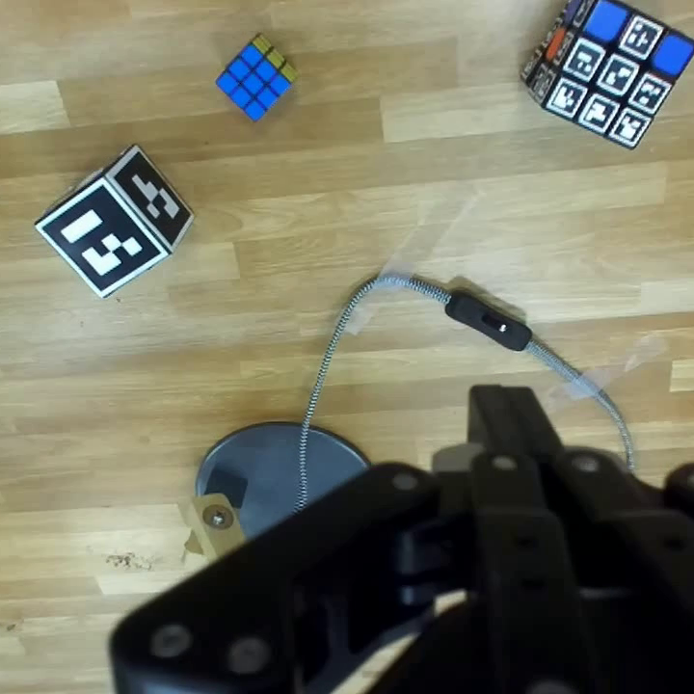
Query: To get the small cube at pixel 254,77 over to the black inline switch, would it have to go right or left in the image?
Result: right
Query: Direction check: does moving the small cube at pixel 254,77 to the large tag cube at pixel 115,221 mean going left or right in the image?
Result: left
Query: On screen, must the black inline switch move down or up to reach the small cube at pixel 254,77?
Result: up
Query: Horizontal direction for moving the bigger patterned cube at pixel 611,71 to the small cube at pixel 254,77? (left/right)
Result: left
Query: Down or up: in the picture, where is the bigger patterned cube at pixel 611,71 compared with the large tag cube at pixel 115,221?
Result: up
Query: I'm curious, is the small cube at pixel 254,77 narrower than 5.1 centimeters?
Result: yep
